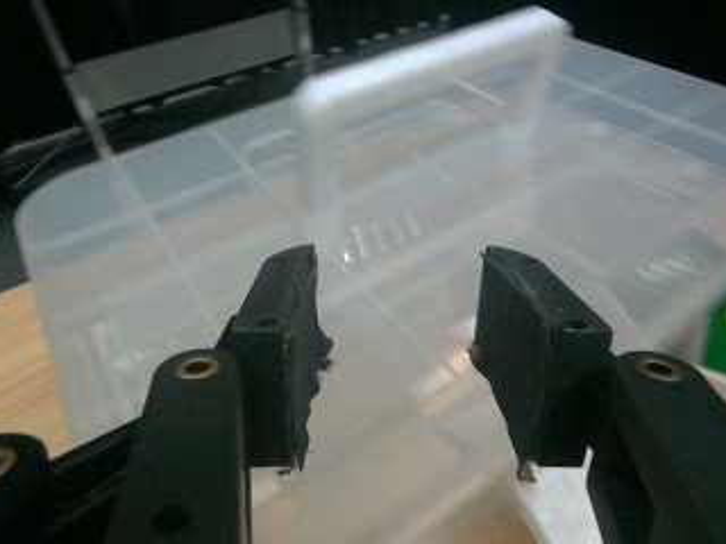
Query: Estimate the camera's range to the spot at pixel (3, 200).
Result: 4.4 feet.
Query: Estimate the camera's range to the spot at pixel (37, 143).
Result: 5.8 feet.
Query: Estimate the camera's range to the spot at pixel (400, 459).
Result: 0.9 feet.
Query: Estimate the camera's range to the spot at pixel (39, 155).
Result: 5.6 feet.
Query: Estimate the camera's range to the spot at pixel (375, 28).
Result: 7.7 feet.
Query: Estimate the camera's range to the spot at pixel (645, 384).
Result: 0.2 feet.
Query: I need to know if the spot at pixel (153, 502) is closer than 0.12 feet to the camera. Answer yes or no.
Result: No.
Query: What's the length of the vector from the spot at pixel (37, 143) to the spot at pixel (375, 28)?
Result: 5.1 feet.
